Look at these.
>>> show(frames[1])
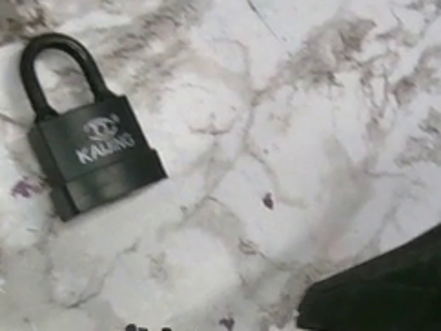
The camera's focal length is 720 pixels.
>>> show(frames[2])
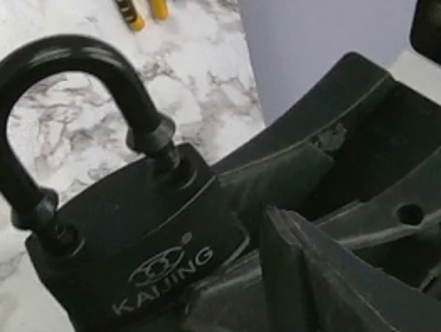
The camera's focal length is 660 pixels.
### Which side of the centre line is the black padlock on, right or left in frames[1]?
left

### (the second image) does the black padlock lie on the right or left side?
left

